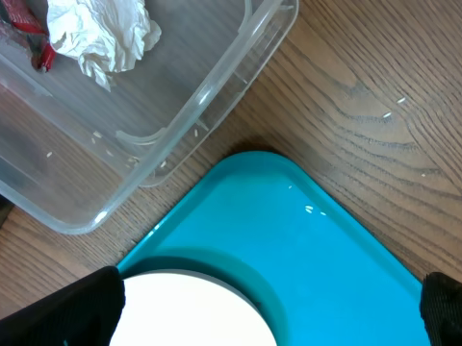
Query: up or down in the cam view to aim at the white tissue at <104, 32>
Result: up
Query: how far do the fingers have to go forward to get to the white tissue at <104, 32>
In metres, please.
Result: 0.134 metres
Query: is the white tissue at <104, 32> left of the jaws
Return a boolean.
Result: true
